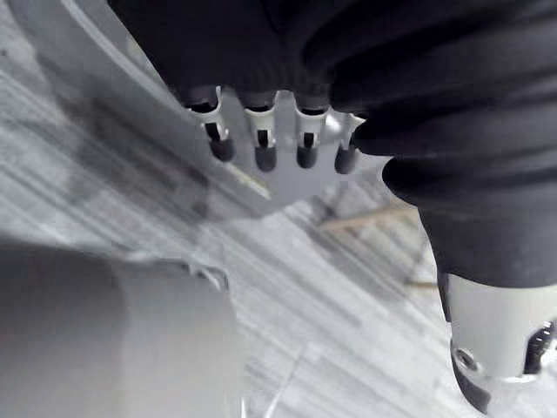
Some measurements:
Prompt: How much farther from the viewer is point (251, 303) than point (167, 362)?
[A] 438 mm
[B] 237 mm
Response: [A] 438 mm

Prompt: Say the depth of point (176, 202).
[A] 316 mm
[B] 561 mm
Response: [B] 561 mm

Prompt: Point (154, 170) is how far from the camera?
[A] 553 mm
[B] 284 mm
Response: [A] 553 mm

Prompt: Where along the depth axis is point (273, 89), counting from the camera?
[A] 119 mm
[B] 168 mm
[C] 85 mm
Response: [C] 85 mm

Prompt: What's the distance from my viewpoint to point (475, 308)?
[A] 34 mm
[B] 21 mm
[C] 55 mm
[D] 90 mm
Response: [D] 90 mm

